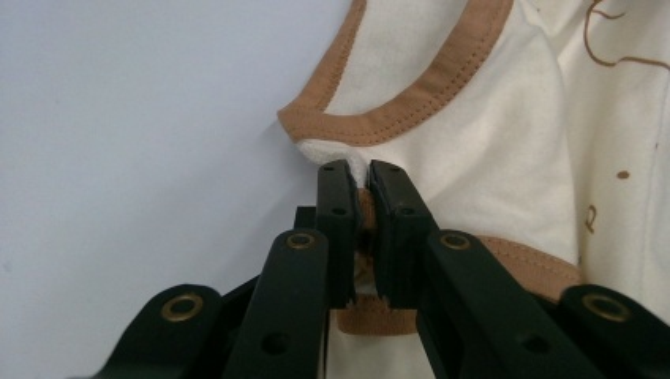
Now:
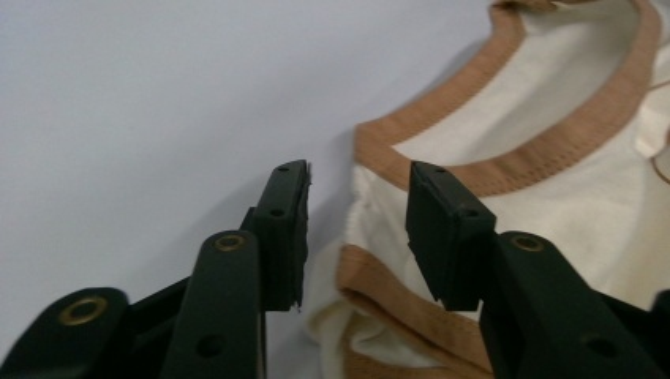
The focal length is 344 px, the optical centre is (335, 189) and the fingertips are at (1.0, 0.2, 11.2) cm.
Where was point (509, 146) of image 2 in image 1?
[424, 62]
